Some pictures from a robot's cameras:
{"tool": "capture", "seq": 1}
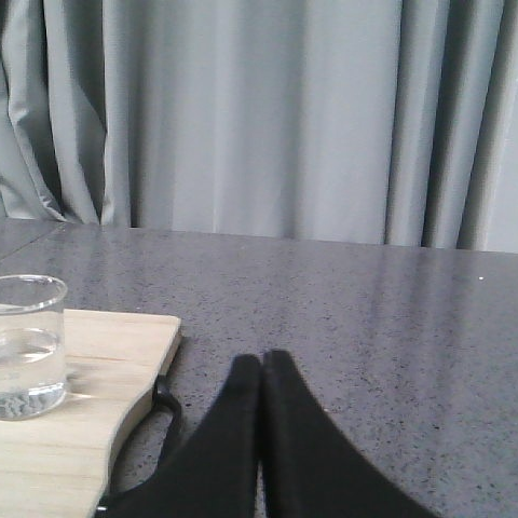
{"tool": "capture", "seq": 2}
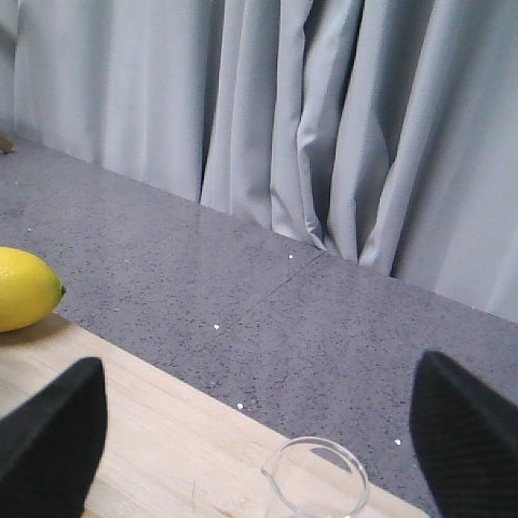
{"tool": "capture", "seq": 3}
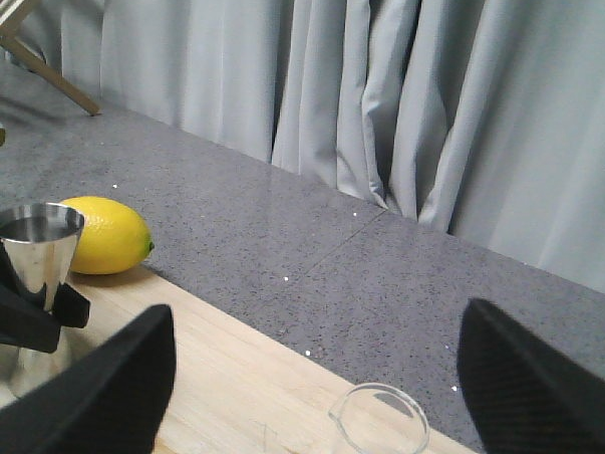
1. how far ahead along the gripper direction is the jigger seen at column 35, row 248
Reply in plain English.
0.143 metres.
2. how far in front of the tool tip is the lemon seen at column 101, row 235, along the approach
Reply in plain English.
About 0.254 metres along the axis.
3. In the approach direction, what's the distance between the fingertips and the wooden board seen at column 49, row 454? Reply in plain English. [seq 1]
Close to 0.097 metres.
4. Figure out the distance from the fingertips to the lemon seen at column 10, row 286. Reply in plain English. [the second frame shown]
I estimate 0.320 metres.
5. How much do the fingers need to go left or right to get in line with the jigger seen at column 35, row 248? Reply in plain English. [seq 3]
It comes to 0.153 metres to the left.
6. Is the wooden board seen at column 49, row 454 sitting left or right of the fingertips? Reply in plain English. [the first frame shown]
Should be left.
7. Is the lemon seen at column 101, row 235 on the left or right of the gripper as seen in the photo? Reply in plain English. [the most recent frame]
I'd say left.
